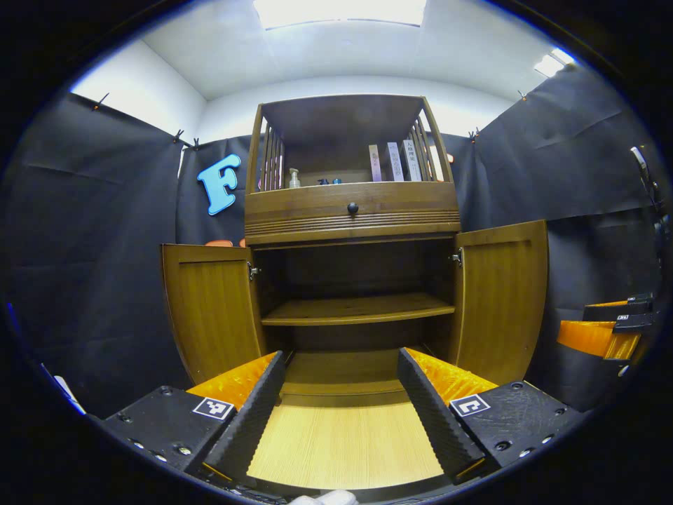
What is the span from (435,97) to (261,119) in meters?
1.322

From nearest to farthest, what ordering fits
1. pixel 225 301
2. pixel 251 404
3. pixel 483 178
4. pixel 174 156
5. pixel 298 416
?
pixel 251 404
pixel 225 301
pixel 298 416
pixel 174 156
pixel 483 178

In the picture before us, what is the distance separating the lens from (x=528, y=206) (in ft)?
2.534

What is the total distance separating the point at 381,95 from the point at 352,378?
1.087 metres

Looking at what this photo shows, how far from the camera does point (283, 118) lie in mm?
678

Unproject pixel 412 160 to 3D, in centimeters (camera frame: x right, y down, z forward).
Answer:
(28.5, -39.5, 75.0)

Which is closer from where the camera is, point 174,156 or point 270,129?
point 270,129

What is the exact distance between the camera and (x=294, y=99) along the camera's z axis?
571 mm

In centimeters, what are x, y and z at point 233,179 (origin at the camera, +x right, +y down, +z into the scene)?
(-55.1, -43.6, 104.4)

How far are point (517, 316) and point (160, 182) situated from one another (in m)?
1.477

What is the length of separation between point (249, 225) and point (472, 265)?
0.568 meters

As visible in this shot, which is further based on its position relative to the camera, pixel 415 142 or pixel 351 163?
pixel 351 163

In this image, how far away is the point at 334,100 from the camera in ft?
1.945

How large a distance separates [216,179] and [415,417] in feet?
4.787

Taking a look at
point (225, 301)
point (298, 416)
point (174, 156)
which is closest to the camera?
point (225, 301)

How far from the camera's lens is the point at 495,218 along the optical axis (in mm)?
1069

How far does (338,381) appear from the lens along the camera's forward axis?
63.8cm

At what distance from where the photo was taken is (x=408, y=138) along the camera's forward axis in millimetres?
832

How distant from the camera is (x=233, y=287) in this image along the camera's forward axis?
473mm

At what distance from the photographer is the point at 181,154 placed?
97.1cm

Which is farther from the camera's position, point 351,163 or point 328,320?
point 351,163

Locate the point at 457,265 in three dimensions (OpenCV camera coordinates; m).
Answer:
(0.315, 0.038, 0.524)

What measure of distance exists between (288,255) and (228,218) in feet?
1.333
